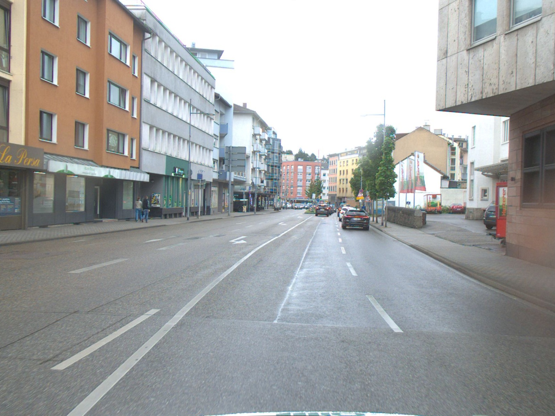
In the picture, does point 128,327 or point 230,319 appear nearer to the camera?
point 128,327

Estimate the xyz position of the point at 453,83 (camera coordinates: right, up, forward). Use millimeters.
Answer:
(5502, 3695, 17333)

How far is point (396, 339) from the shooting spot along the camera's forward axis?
6.99 metres

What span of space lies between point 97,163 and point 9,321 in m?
26.7

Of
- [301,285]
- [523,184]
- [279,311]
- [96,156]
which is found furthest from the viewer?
[96,156]

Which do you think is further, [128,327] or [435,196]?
[435,196]

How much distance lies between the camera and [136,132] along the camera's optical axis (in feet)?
130

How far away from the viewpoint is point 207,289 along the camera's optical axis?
10.2 meters

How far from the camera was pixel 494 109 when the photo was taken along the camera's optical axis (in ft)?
58.2

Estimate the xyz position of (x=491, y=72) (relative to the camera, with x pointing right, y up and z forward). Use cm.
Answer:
(604, 365, 1567)

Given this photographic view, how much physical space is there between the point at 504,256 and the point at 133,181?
84.6ft

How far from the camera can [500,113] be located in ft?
60.8

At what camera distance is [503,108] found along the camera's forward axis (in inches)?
694

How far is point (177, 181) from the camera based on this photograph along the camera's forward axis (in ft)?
167

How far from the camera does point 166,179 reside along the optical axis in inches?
1888

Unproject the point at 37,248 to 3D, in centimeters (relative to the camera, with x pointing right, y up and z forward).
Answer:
(-828, -131, 1954)

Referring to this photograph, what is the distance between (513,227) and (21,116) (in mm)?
20456

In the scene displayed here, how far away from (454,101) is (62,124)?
20.1 metres

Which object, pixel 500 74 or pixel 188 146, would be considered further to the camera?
pixel 188 146

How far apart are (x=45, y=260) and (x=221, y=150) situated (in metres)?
54.4

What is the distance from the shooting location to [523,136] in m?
17.6

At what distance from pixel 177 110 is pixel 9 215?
1042 inches

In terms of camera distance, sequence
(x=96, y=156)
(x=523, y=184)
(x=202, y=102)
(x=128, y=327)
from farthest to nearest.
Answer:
(x=202, y=102), (x=96, y=156), (x=523, y=184), (x=128, y=327)
